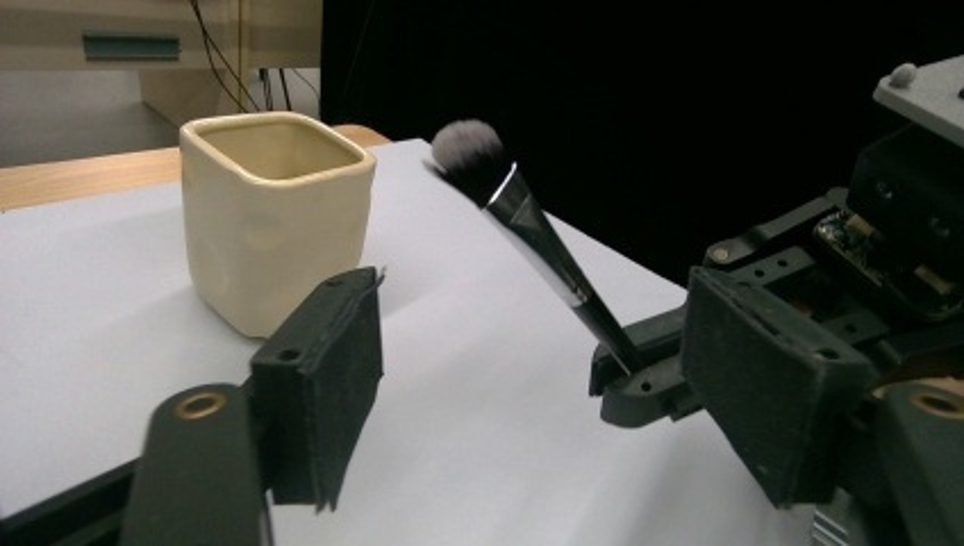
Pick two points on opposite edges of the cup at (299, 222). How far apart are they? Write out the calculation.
Actual size ≈ 9.7 cm
Edges: (186, 227), (368, 219)
Size in the image = √((368 − 186)² + (227 − 219)²) = 182 px
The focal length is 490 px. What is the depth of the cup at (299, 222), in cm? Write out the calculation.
Distance from the camera = focal length × actual size / size in the image = 490 × 9.7 / 182 = 26.1 cm
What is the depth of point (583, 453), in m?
0.286
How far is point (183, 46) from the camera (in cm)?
129.5
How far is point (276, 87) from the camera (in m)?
1.691
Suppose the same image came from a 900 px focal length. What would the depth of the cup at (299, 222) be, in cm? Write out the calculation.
Distance from the camera = focal length × actual size / size in the image = 900 × 9.7 / 182 = 48.0 cm
